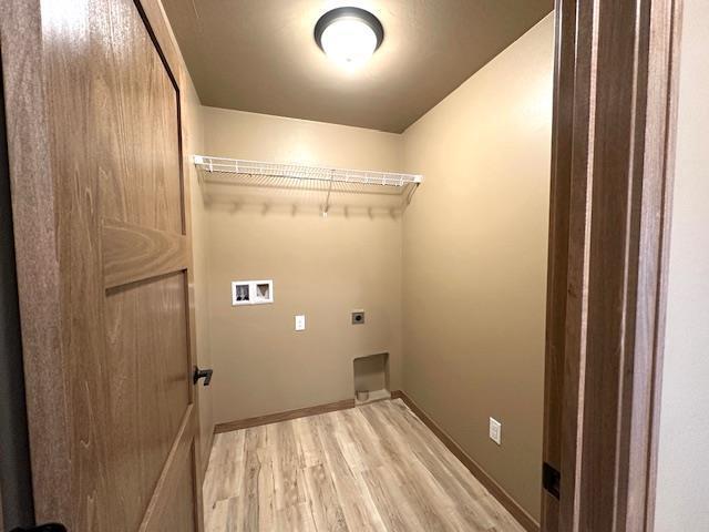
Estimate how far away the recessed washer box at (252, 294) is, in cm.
218.2
